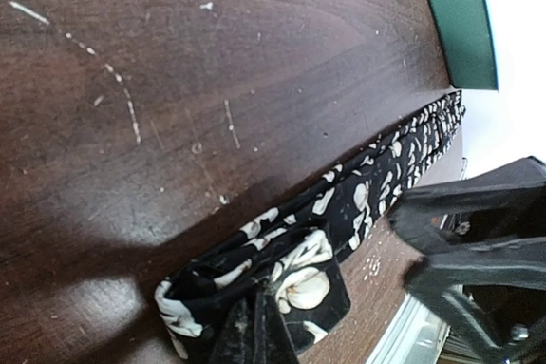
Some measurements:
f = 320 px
For the fabric at pixel (x=262, y=296), give the up-or-down offset from the gripper's boresight in the wrist image.
0.009 m up
